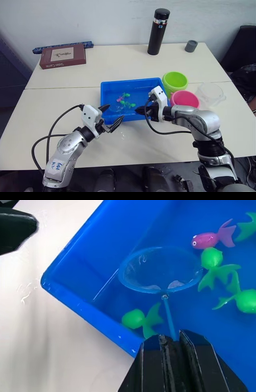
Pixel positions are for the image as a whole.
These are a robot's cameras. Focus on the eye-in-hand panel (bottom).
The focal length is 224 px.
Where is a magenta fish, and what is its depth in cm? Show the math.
Pixel: (213, 238)
Endpoints: (198, 248), (233, 232)
Size in the image = √((233 - 198)² + (248 - 232)²) = 38 px
Real size ≈ 3.4 cm
Distance from the camera = focal length · real size / size in the image = 224 · 3.4 / 38 = 20.0 cm
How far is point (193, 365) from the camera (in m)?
0.067
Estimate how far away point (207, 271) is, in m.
0.186
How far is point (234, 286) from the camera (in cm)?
17.3
